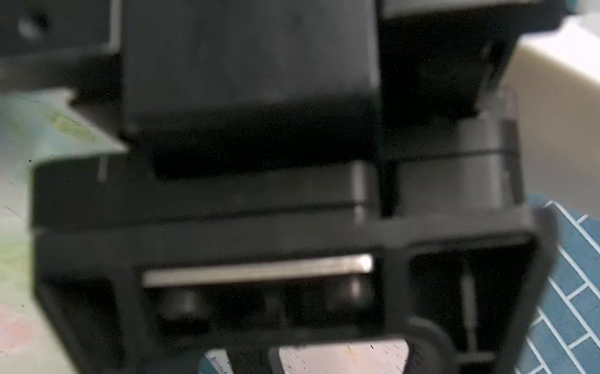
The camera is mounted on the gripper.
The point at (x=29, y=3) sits 57 millimetres from the camera.
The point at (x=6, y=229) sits 295 millimetres from the camera.
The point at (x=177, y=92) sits 51 millimetres from the camera.
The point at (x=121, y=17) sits 55 millimetres from the camera.
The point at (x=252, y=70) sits 51 millimetres from the camera.
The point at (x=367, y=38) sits 50 millimetres from the camera.
